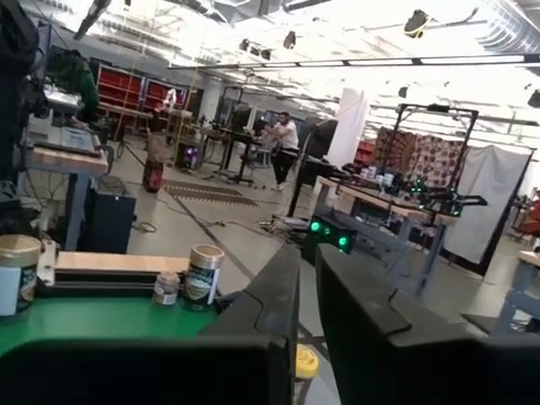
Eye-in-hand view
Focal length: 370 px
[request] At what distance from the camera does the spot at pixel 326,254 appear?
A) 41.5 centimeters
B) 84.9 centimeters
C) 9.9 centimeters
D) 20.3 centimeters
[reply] C) 9.9 centimeters
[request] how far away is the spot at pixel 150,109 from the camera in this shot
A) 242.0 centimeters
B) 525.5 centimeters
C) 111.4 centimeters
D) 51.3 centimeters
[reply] B) 525.5 centimeters
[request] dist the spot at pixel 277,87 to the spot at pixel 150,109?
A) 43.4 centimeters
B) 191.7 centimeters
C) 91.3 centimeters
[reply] B) 191.7 centimeters
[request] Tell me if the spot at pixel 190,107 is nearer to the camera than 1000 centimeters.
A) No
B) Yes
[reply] B) Yes
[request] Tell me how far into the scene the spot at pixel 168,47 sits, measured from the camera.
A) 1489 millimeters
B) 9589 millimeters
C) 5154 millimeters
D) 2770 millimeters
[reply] C) 5154 millimeters
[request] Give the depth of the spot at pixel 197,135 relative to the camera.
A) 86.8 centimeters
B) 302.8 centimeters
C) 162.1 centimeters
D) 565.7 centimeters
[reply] D) 565.7 centimeters
